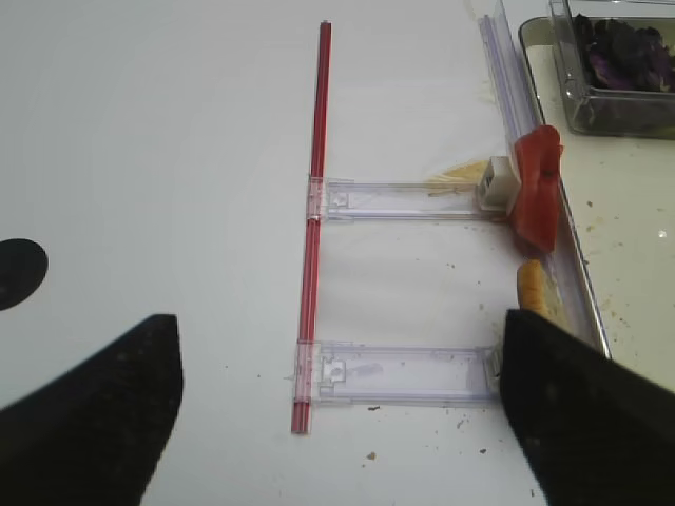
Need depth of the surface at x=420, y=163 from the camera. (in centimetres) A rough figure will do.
43 centimetres
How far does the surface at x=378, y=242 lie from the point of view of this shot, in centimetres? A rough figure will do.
39 centimetres
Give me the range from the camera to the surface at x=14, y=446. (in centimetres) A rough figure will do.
7 centimetres
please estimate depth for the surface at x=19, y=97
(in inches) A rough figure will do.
19 inches
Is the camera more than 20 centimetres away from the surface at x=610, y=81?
yep
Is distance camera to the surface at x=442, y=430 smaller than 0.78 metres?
yep
